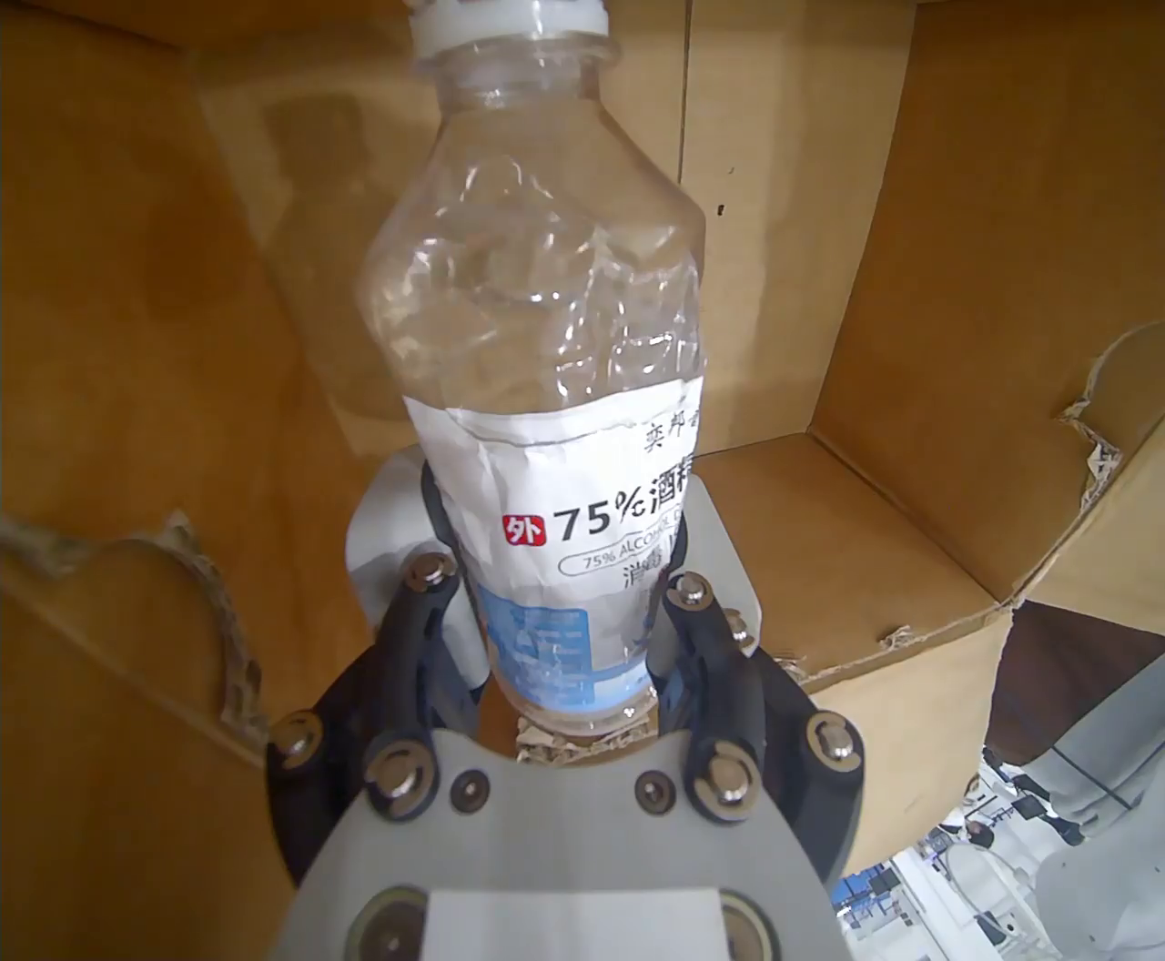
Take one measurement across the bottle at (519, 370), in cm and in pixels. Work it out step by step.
Actual size ≈ 5.3 cm
Endpoints: (391, 370), (704, 370)
Size in pixels = 704 - 391 = 313 px
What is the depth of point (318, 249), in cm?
16.4
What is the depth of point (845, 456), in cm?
27.5
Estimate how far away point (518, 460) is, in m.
0.07
